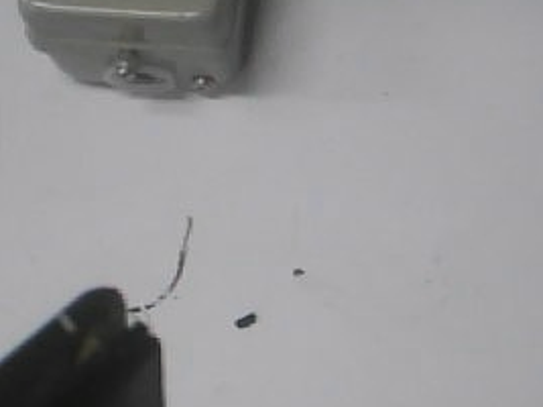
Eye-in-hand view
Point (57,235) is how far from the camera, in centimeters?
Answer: About 31.4 cm
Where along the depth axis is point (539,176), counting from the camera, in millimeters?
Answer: About 308 mm
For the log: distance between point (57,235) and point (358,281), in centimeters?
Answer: About 9.1 cm
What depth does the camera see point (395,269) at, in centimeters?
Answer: About 30.3 cm
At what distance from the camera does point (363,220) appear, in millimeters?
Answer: About 308 mm
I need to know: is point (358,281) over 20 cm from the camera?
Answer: Yes
